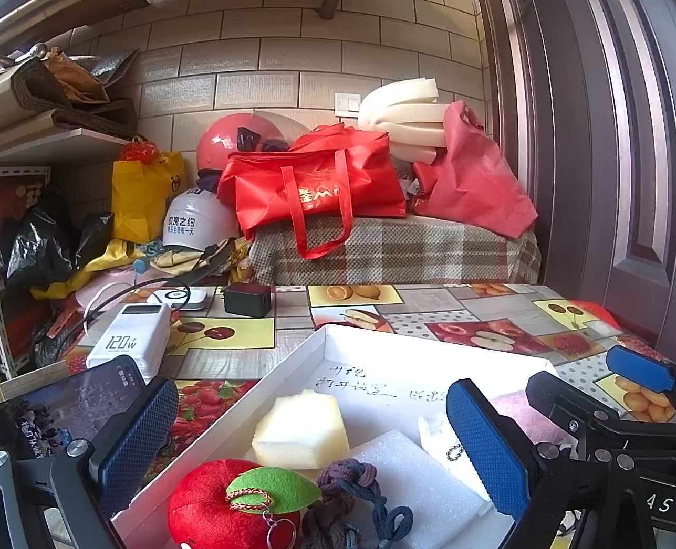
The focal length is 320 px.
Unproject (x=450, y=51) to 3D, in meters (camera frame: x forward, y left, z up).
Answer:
(0.954, -0.438, 0.840)

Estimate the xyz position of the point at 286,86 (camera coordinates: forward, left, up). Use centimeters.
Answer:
(92.2, 15.5, 61.6)

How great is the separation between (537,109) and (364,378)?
36.17 inches

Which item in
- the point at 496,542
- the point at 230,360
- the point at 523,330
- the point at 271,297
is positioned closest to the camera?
the point at 496,542

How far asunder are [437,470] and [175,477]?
0.511 ft

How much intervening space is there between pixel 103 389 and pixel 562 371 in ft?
1.55

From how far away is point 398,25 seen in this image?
0.91m

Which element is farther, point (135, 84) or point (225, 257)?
point (135, 84)

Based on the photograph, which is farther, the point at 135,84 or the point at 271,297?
the point at 135,84

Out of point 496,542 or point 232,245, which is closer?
point 496,542

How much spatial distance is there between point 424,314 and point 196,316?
0.35 metres

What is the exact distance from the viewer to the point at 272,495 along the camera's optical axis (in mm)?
119

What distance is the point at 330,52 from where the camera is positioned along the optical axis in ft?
2.99

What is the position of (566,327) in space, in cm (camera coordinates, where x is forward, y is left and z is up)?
(45.2, -39.7, -8.4)

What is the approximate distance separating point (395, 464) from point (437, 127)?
31.25 inches

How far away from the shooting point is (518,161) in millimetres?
838

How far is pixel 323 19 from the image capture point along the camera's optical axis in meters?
0.87

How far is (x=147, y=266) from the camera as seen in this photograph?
2.210ft

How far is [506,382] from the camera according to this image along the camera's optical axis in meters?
0.28

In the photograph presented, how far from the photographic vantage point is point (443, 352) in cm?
30.1

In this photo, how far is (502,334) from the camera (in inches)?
17.14

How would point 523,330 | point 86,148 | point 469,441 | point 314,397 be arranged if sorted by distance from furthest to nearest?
point 86,148, point 523,330, point 314,397, point 469,441

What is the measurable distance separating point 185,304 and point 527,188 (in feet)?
3.04
